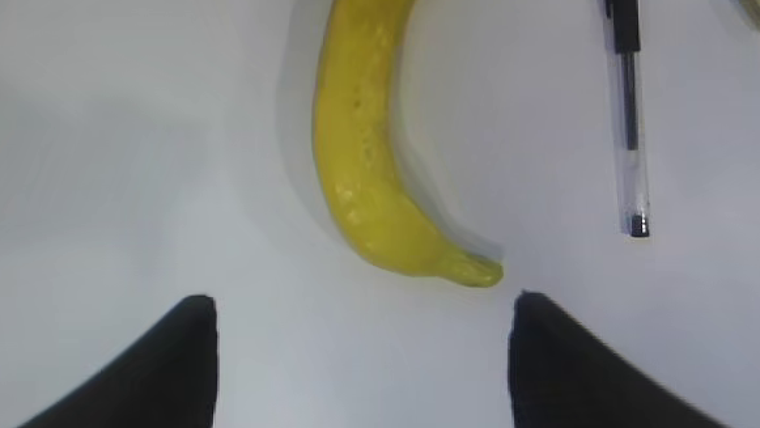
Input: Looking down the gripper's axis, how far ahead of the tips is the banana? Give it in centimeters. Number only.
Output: 14.4
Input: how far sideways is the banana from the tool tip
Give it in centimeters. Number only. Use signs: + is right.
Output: +1.0
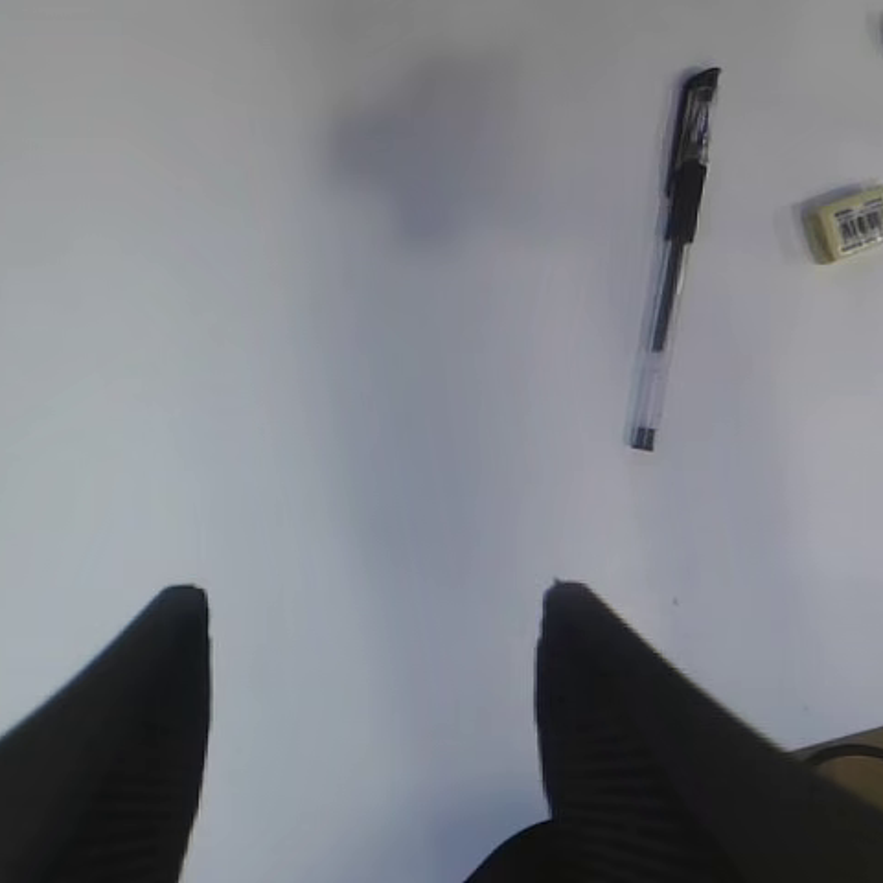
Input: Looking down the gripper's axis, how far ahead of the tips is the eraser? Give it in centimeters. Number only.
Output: 26.7
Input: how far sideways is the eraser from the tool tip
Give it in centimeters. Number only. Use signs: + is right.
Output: +19.5
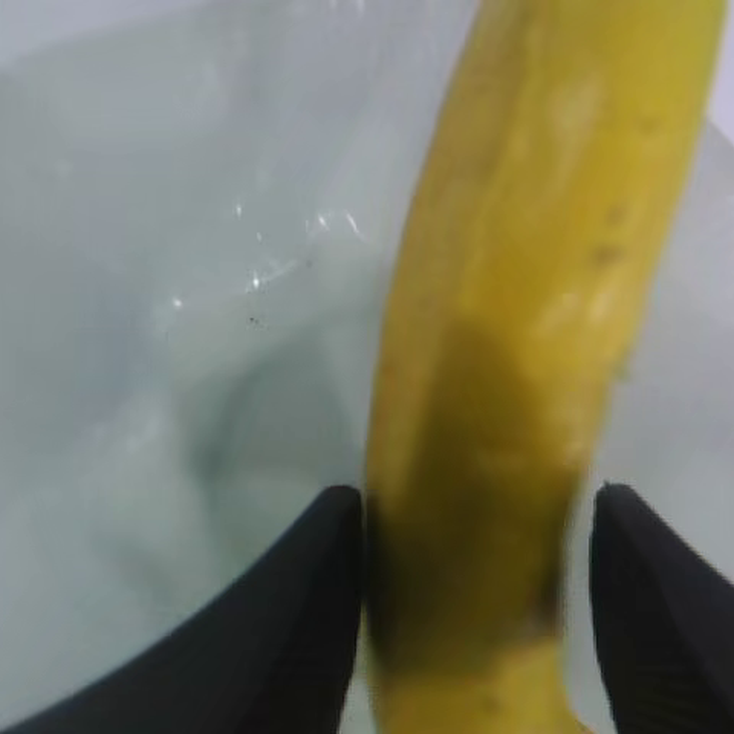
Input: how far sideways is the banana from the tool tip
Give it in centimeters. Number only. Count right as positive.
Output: +0.8
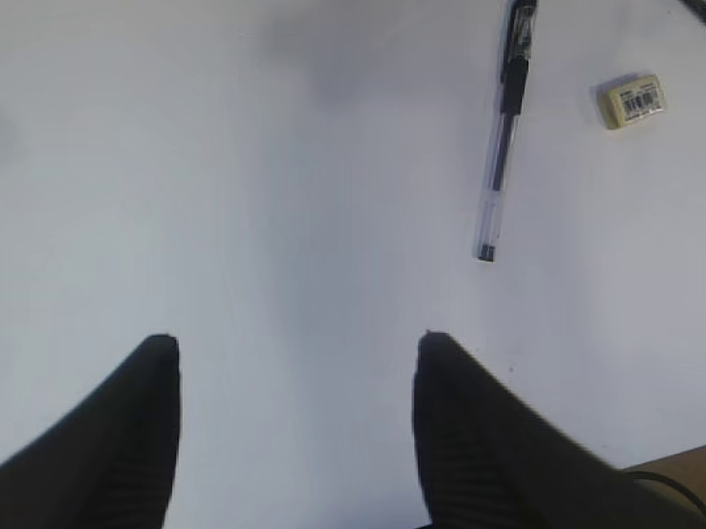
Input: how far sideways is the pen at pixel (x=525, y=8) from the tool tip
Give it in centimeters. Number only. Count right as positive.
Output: +12.8
